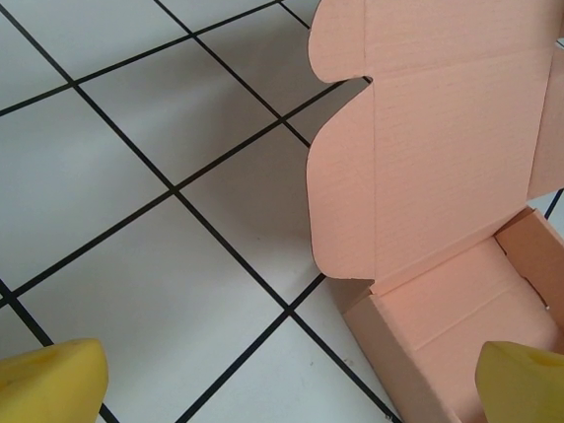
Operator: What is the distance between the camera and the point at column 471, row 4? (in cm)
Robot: 17.5 cm
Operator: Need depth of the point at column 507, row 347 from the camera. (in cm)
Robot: 8.3 cm
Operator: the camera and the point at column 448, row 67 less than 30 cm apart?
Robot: Yes
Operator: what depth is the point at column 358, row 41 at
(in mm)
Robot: 151 mm
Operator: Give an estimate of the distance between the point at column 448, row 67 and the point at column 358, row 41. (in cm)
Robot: 5.6 cm
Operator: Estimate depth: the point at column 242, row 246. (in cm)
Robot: 23.4 cm
